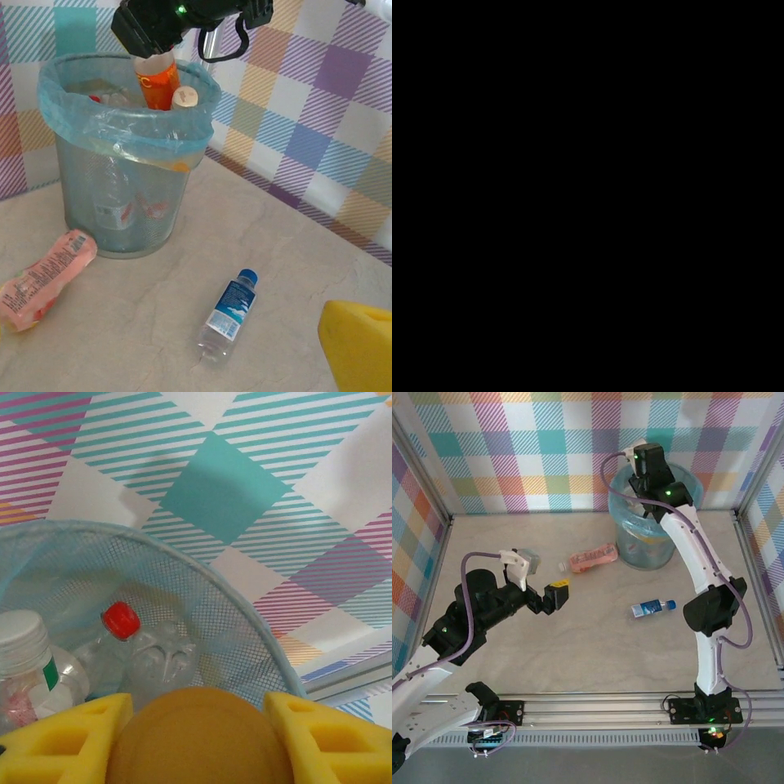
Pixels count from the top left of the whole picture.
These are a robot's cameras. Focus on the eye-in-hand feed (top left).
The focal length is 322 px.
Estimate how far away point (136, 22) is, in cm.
32.3
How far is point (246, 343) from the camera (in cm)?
46.6
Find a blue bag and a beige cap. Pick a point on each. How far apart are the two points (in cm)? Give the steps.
Blue bag: at (75, 106), depth ≈ 37.7 cm
Beige cap: at (184, 98), depth ≈ 41.4 cm
Offset across the image ≈ 13.4 cm
Depth offset = 41.4 - 37.7 = 3.7 cm
Straight-line distance = √(offset across the image² + depth offset²) = √(13.4² + 3.7²) = 13.9 cm
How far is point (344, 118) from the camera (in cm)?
68.2
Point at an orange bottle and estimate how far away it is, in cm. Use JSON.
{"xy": [157, 81], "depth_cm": 41.7}
